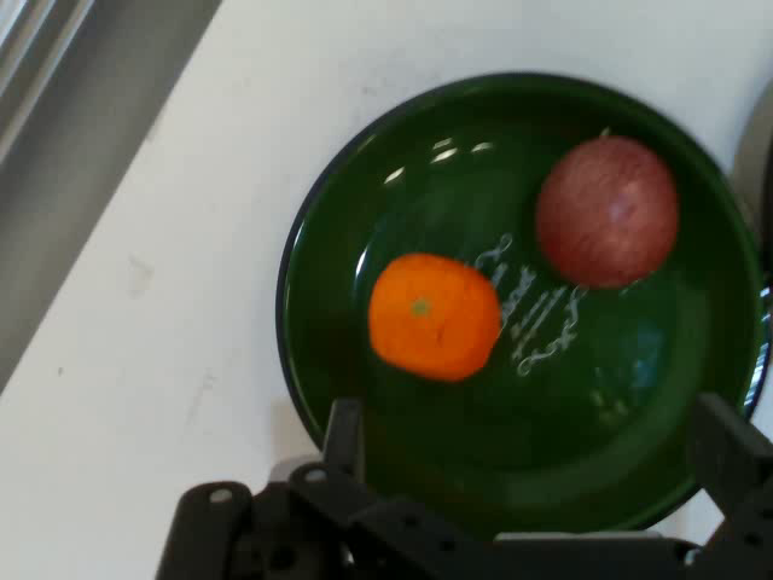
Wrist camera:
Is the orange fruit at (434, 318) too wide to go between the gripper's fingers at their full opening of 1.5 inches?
yes

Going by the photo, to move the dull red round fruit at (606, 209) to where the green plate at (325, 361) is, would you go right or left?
left

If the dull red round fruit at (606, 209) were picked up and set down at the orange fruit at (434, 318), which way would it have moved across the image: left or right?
left

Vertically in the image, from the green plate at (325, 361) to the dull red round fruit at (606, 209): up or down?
up

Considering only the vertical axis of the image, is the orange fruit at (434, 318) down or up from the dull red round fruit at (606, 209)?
down

